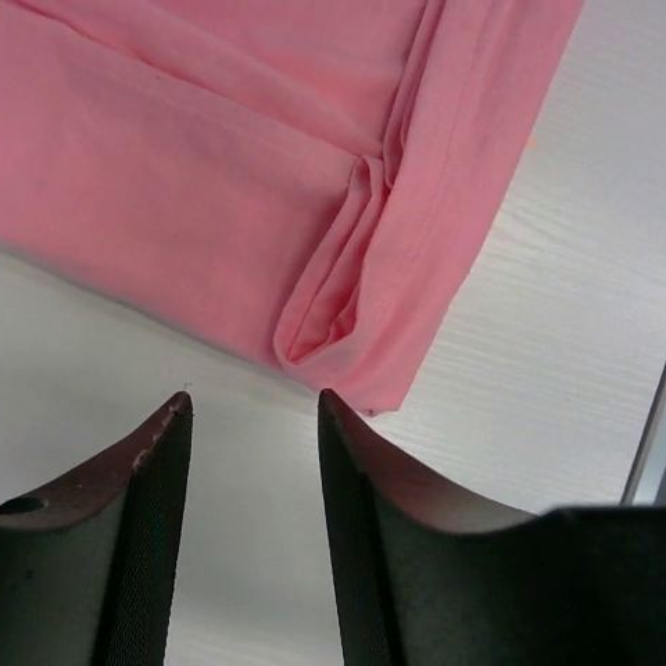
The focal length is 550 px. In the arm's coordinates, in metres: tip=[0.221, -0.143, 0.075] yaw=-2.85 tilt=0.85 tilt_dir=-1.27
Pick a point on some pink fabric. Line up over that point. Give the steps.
Pink fabric: pixel (278, 174)
Spot straight below the gripper: (254, 376)
Offset right in the picture ≈ 0.010 m
Offset up in the picture ≈ 0.079 m
Picture right, in the arm's axes = (cos(yaw), sin(yaw)) = (cos(-2.85), sin(-2.85)) = (-0.958, -0.287)
Picture up, in the arm's axes = (-sin(yaw), cos(yaw)) = (0.287, -0.958)
Move = offset right × picture right + offset up × picture up = 0.010 × (-0.958, -0.287) + 0.079 × (0.287, -0.958) = (0.013, -0.079) m
Goal = tip + move = (0.221, -0.143) + (0.013, -0.079) = (0.234, -0.222) m
Length of the move = √(0.013² + (-0.079)²) = 0.080 m
Lined up already (within 0.02 m)? 0.080 ≥ 0.02, so no
